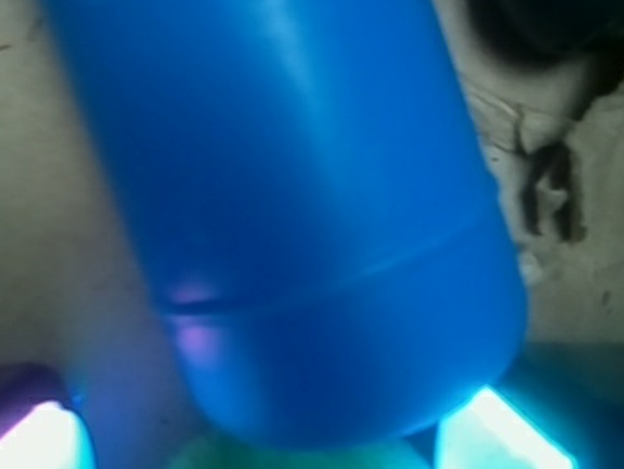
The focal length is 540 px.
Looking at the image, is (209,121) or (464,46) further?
(464,46)

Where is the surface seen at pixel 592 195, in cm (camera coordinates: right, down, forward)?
(3.4, -0.5, 6.9)

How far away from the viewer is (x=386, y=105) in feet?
0.12

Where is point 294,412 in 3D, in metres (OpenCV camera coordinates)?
(-0.001, 0.013, 0.039)

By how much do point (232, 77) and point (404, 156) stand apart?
1.3cm

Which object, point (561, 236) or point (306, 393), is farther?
point (561, 236)

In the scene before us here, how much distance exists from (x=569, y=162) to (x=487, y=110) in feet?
0.04

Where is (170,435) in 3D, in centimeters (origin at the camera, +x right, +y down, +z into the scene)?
(-1.6, 2.4, 6.2)

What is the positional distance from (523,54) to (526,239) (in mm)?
23

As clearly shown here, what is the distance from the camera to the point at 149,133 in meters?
0.04

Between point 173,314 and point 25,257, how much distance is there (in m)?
0.02

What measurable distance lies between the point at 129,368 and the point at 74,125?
27 millimetres

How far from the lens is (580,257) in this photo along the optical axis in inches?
2.86

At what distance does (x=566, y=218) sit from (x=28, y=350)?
0.07m

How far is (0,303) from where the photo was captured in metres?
0.05

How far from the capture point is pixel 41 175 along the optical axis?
52 mm

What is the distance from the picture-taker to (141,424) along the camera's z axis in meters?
0.06

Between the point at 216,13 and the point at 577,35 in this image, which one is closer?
the point at 216,13

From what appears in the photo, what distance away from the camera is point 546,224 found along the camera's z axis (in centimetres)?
7.0

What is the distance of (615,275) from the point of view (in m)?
0.07

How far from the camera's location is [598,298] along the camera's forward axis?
0.246ft
